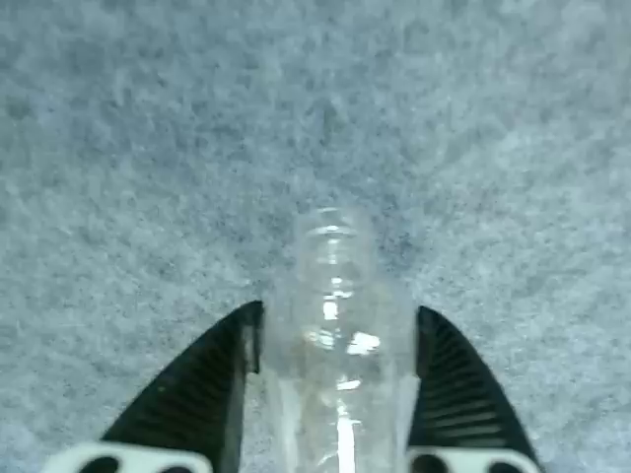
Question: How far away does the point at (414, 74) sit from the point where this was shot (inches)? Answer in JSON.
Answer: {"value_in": 4.1}

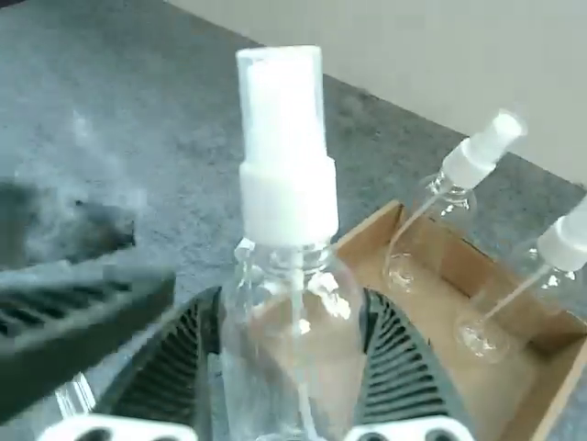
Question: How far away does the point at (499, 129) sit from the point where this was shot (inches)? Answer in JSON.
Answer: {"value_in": 7.9}

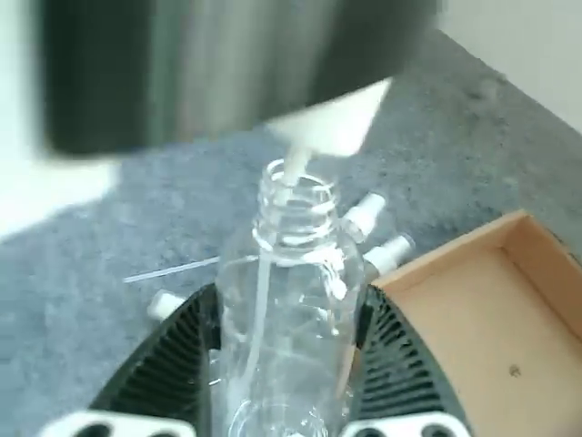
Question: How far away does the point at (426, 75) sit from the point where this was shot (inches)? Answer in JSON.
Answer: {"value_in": 16.3}

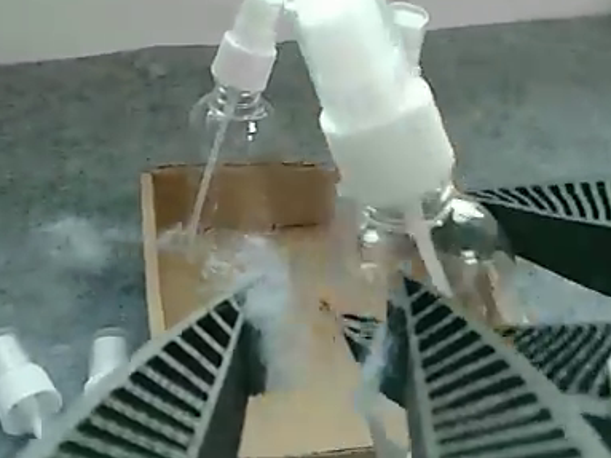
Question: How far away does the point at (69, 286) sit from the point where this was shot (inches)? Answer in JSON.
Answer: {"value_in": 13.3}

